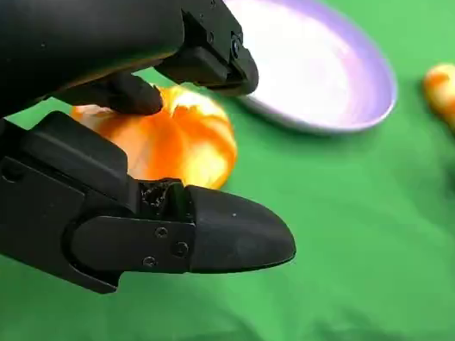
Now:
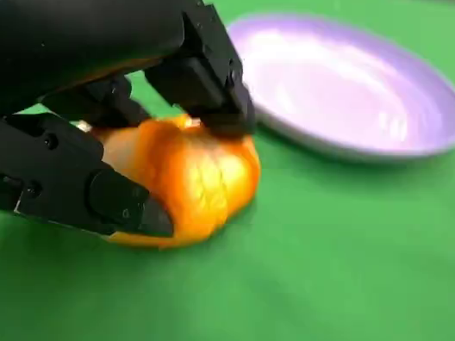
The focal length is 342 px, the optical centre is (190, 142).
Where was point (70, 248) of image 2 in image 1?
hidden
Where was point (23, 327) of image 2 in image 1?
hidden
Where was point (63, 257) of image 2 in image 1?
hidden
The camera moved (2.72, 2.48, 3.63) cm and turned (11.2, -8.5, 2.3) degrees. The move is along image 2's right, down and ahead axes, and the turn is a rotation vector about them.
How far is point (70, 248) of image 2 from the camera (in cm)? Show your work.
Same point in image 1: hidden, so can't triangulate
Depth by eye ~ 14.9 cm
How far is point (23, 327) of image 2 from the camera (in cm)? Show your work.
Same point in image 1: hidden, so can't triangulate
Depth by eye ~ 12.5 cm
